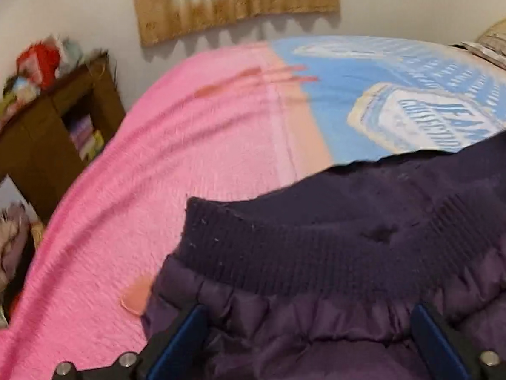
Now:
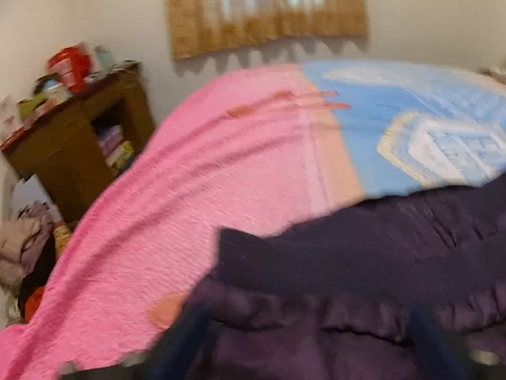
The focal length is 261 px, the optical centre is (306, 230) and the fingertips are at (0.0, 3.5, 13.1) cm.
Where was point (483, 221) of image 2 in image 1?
[461, 188]
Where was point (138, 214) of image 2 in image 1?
[107, 201]
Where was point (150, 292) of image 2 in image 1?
[122, 278]
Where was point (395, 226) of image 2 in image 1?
[365, 193]
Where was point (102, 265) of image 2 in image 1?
[75, 256]
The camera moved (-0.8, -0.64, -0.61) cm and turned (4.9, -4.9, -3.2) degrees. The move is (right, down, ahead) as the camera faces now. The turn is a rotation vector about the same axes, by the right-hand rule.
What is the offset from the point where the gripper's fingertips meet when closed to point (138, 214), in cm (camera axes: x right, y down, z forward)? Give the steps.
In image 1: (107, 201)
Lens distortion: too large to triangulate
Depth: about 28.2 cm
Right of the camera: about -21.4 cm
Down from the camera: about -2.0 cm
Offset = (right, down, depth) - fingertips = (-21.4, -2.0, 28.2) - (0.0, 3.5, 13.1) = (-21.4, -5.5, 15.1) cm
Between the fingers? no
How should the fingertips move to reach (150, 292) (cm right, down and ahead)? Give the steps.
In image 1: (122, 278)
Lens distortion: too large to triangulate
Depth: about 21.0 cm
Right of the camera: about -14.7 cm
Down from the camera: about 5.9 cm
Offset = (right, down, depth) - fingertips = (-14.7, 5.9, 21.0) - (0.0, 3.5, 13.1) = (-14.7, 2.4, 7.9) cm
Between the fingers? no
